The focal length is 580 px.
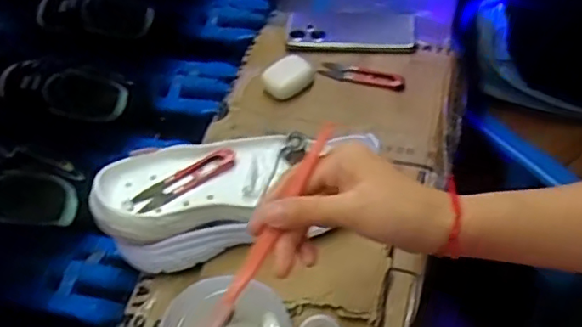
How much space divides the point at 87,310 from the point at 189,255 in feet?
0.449

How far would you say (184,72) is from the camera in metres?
0.795

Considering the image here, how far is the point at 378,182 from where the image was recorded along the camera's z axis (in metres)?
0.362

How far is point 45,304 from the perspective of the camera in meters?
0.589

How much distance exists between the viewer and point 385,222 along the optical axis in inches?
14.03

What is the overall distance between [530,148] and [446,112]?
0.961 ft

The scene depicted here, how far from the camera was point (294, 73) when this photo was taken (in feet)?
2.192

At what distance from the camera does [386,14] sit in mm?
761

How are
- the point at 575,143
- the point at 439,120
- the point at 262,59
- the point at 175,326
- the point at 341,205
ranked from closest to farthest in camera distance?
the point at 341,205
the point at 175,326
the point at 439,120
the point at 262,59
the point at 575,143

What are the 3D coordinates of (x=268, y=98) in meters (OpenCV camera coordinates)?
(-0.026, -0.074, 0.676)

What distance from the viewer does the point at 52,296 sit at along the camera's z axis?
593 millimetres

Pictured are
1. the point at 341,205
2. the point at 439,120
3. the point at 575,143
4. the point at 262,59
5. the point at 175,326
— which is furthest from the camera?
the point at 575,143

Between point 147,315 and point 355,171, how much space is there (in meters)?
0.262

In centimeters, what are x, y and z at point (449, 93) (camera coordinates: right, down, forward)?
(18.5, -8.2, 67.1)

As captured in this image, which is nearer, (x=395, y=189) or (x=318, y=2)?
(x=395, y=189)

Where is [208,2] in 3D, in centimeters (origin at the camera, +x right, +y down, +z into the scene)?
(-12.0, -23.6, 87.9)

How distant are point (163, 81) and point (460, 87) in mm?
393

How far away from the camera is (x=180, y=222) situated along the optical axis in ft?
1.660

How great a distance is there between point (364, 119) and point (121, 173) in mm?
268

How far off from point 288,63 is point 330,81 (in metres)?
0.055

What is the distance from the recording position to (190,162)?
0.543m

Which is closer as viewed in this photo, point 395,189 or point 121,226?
point 395,189

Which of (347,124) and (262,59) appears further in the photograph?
(262,59)
